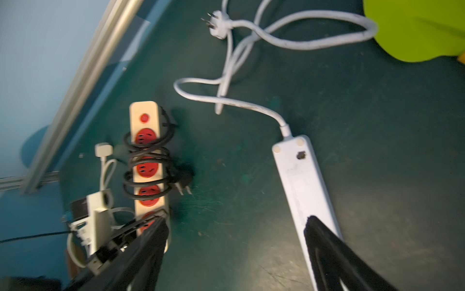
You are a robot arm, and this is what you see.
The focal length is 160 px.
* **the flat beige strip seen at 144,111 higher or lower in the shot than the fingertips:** higher
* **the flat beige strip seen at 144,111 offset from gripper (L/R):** left: 0.151 metres
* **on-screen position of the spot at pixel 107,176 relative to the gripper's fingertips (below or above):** above
